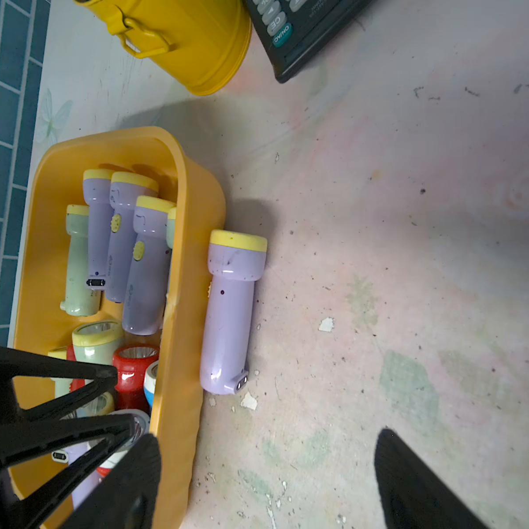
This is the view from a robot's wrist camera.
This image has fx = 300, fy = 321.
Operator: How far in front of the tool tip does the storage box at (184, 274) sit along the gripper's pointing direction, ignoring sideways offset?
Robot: 12.7 centimetres.
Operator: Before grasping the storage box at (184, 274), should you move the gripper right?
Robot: No.
